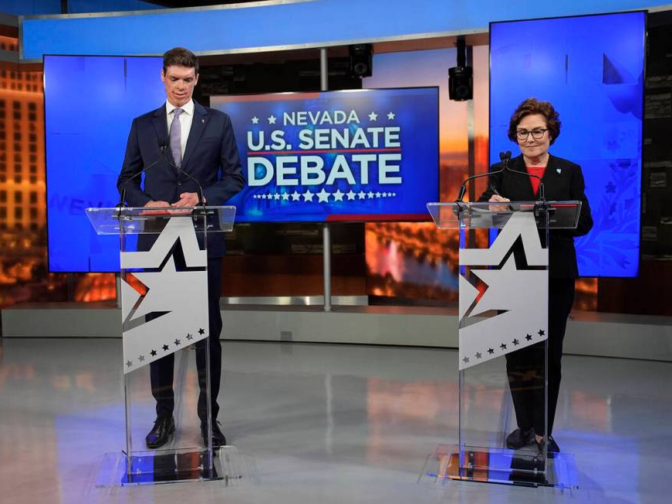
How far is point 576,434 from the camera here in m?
3.43

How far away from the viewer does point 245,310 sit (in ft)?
19.7

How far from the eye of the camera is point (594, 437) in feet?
11.1

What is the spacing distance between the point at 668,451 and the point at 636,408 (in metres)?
0.74

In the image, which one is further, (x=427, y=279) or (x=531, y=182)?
(x=427, y=279)

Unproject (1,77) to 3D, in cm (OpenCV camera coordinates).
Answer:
(-301, -157, 688)

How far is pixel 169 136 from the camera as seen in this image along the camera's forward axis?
125 inches

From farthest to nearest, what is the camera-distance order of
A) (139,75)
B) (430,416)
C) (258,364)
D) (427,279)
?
(427,279), (139,75), (258,364), (430,416)

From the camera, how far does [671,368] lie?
484 centimetres

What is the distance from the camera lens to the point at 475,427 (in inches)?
111

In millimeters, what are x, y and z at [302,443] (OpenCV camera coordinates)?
(-145, 836, 3330)

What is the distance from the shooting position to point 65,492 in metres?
2.76

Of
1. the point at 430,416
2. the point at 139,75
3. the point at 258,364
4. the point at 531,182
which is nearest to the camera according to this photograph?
the point at 531,182

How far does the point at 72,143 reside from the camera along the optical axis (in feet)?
19.7

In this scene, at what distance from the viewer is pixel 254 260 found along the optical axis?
311 inches

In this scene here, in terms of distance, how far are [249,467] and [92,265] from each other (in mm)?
3525

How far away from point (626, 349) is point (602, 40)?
208 cm

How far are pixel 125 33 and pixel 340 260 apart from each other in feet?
9.72

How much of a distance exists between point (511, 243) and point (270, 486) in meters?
1.24

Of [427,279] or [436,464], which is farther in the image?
[427,279]

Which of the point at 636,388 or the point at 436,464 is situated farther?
the point at 636,388

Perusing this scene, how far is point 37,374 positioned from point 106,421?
1.37 meters

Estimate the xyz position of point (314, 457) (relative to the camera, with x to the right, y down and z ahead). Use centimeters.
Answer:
(-9, 84, 313)
